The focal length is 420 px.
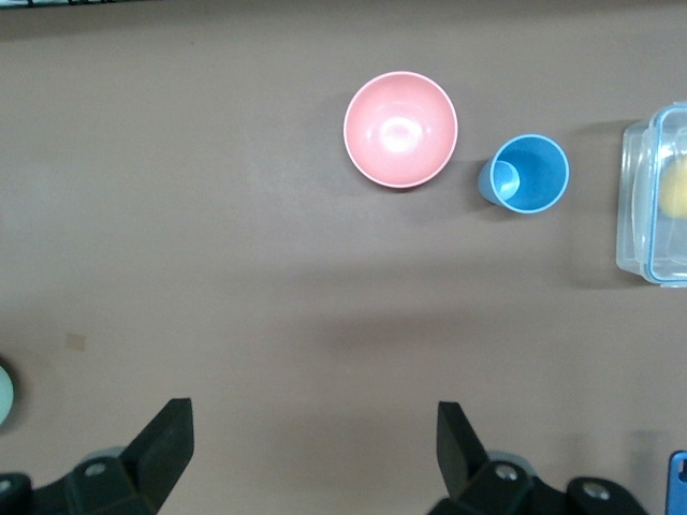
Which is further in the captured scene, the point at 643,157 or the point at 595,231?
the point at 595,231

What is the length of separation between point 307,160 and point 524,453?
510mm

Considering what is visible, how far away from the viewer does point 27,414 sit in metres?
0.613

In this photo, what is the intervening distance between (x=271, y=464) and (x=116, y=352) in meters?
0.277

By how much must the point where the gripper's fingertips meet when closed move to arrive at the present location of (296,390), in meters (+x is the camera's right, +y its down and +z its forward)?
(-0.060, 0.126, 0.426)

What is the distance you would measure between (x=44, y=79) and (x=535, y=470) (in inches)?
34.38

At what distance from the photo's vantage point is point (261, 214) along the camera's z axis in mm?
567

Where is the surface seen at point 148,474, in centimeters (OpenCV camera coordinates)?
(-5.6, 6.1, 11.6)

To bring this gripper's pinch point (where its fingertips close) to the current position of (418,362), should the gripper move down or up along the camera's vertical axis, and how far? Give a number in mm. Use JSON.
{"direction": "down", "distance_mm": 84}

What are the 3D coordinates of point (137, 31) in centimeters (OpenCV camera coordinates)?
(-27.8, -30.4, 54.9)

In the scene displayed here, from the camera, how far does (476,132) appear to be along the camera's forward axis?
0.542 metres

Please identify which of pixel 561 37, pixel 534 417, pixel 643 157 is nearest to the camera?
pixel 643 157

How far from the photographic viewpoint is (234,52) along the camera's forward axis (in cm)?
54.6

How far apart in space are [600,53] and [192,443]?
62.8 cm

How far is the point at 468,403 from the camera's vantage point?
1.906ft

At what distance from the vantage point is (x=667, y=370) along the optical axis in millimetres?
563

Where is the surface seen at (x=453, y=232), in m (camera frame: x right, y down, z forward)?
(0.144, -0.036, 0.558)

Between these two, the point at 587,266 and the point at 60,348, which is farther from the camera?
the point at 60,348

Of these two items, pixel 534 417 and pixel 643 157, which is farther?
pixel 534 417

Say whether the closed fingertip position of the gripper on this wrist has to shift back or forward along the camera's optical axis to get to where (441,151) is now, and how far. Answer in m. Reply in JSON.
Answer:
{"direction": "forward", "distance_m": 0.348}

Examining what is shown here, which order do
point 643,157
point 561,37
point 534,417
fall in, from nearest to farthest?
point 643,157 < point 561,37 < point 534,417

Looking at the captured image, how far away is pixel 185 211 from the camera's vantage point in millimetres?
571

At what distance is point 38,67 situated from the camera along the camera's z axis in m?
0.560

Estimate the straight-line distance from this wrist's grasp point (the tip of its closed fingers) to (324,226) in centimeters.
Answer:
41.4

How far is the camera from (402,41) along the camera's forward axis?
0.534 metres

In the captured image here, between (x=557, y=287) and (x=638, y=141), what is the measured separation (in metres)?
0.205

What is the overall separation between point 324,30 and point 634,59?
39.8 centimetres
